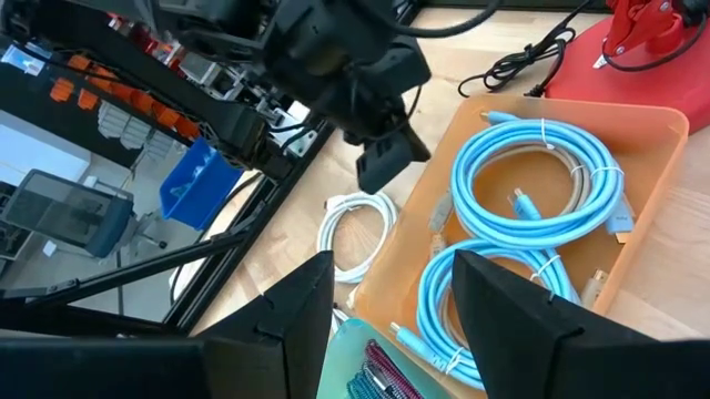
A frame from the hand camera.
Query: Is the orange tray at pixel x=655, y=122 sitting left or right of the fingertips?
Result: Right
Query: In the approach direction, what's the distance between the fingertips and the orange tray at pixel x=655, y=122?
Result: 171 mm
